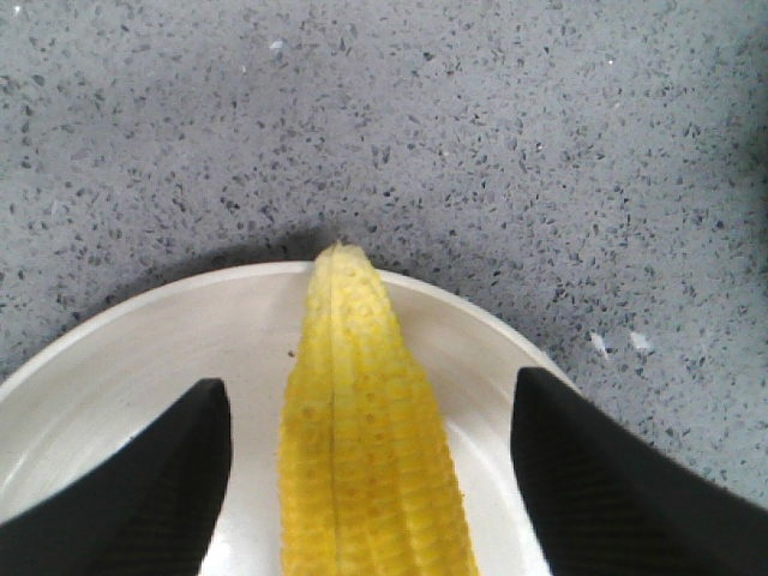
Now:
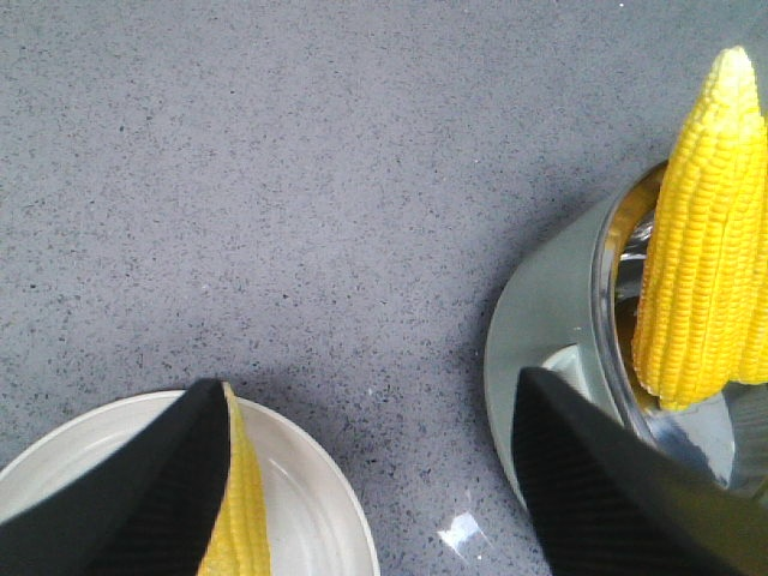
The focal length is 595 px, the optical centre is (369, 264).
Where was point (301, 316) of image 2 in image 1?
[464, 95]
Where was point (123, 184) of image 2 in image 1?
out of view
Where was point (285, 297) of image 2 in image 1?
[429, 58]
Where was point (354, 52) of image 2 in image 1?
out of view
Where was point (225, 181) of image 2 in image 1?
out of view
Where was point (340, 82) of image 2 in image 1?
out of view
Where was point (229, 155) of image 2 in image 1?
out of view
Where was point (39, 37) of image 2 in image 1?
out of view
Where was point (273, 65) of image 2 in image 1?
out of view
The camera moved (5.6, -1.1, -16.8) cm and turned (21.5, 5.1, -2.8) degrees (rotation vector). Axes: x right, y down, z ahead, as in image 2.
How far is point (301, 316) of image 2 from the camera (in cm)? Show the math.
In image 1: (464, 95)
Lens distortion: small
Corrected for the turn = (464, 95) rotated by (-21.5, -5.1, 2.8) degrees = (410, 327)
Parallax in x = 410 - 301 = 109 px
Pixels from centre = 410 - 369 = 41 px
Depth = (focal length × move right - pixels from centre × move ahead) / parallax = (595 × 5.6 - 41 × (-16.8)) / 109 = (3332 - (-688.8)) / 109 = 4020.8 / 109 = 36.9 cm
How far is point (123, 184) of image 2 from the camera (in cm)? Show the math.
In image 1: out of view, so can't triangulate
Estimated depth ≈ 38.3 cm
